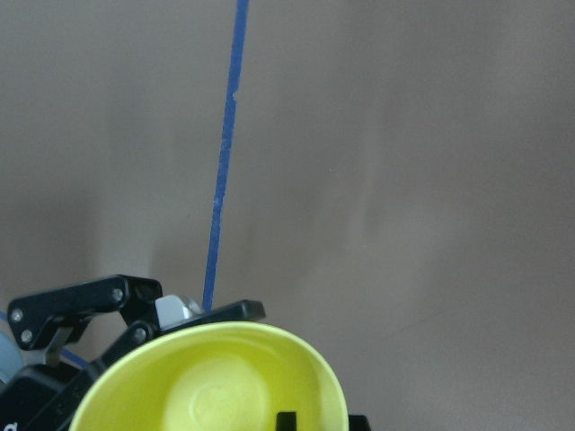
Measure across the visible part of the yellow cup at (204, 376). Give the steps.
True size ≈ 7.9 cm
Edges: (101, 376), (335, 376)
Apparent size = 335 - 101 = 234 px
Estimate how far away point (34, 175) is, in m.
0.449
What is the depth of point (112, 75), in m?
0.369
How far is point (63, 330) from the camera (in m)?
0.183
